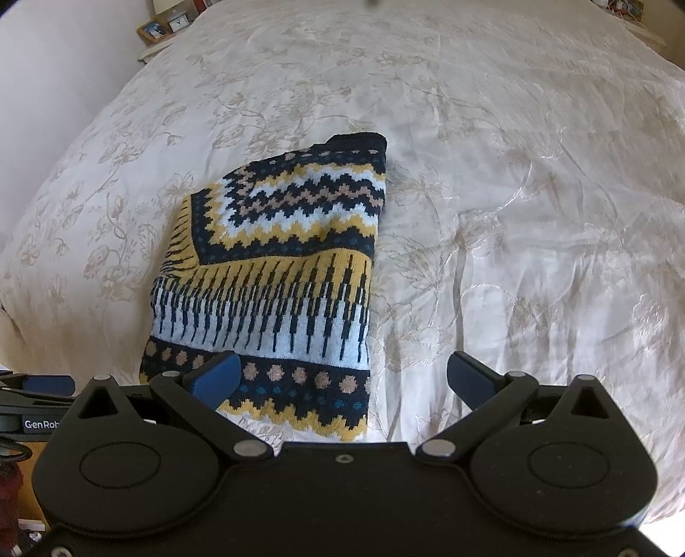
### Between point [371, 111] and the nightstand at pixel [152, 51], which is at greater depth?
nightstand at pixel [152, 51]

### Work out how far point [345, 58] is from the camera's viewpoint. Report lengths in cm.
45.0

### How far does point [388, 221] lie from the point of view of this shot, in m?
0.276

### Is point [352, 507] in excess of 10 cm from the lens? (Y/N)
N.

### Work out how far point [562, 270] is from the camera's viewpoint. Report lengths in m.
0.224

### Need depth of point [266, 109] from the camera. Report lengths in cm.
41.6

